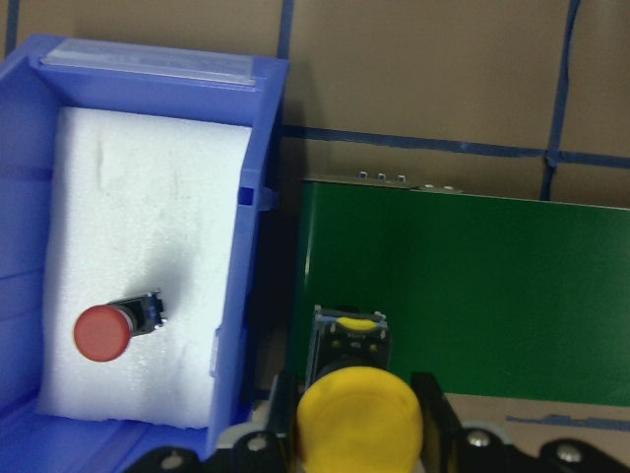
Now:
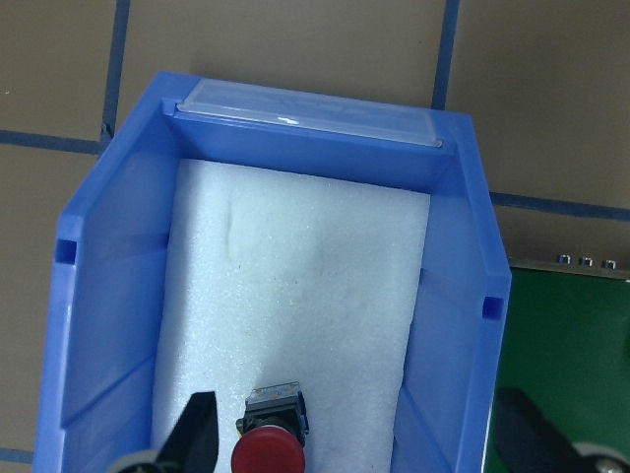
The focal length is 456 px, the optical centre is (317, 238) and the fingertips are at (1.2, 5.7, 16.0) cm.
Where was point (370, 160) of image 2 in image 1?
[205, 99]
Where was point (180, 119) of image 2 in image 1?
[46, 71]
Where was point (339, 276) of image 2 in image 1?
[190, 199]
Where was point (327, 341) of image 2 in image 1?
[182, 253]
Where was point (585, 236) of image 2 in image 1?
[410, 165]
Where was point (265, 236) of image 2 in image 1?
[129, 169]
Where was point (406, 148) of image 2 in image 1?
[229, 87]
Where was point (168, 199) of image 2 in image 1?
[49, 141]
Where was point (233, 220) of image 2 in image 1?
[103, 156]
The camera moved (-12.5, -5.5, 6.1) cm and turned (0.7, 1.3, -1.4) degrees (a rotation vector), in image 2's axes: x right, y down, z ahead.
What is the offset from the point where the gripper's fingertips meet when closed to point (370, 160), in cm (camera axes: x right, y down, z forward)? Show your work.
In image 1: (205, 99)
Lens distortion: small
Without the rotation = (205, 99) rotated by (-0.7, -1.3, 1.4) degrees = (198, 101)
Disparity in x = 198 − 370 = -172 px
Pixels from centre = 198 − 317 = -119 px
Depth = (focal length × move right − pixels from centre × move ahead) ÷ disparity = (456 × (-12.5) − (-119) × 6.1) ÷ (-172) = (-5700 − (-725.9)) ÷ (-172) = -4974.1 ÷ (-172) = 28.9 cm
Right of the camera = (x − centre x) × depth ÷ focal length = (370 − 317) × 28.9 ÷ 456 = 3.4 cm
Down from the camera = (y − centre y) × depth ÷ focal length = (160 − 238) × 28.9 ÷ 456 = -4.9 cm
Offset = (right, down, depth) − fingertips = (3.4, -4.9, 28.9) − (1.2, 5.7, 16.0) = (2.2, -10.6, 12.9) cm
Between the fingers? no
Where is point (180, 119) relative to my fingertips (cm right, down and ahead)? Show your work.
In image 1: (46, 71)
Lens distortion: small
Without the rotation = (46, 71) rotated by (-0.7, -1.3, 1.4) degrees = (37, 68)
Disparity in x = 37 − 180 = -143 px
Pixels from centre = 37 − 317 = -280 px
Depth = (focal length × move right − pixels from centre × move ahead) ÷ disparity = (456 × (-12.5) − (-280) × 6.1) ÷ (-143) = (-5700 − (-1708)) ÷ (-143) = -3992 ÷ (-143) = 27.9 cm
Right of the camera = (x − centre x) × depth ÷ focal length = (180 − 317) × 27.9 ÷ 456 = -8.4 cm
Down from the camera = (y − centre y) × depth ÷ focal length = (119 − 238) × 27.9 ÷ 456 = -7.3 cm
Offset = (right, down, depth) − fingertips = (-8.4, -7.3, 27.9) − (1.2, 5.7, 16.0) = (-9.6, -13.0, 11.9) cm
Between the fingers? no
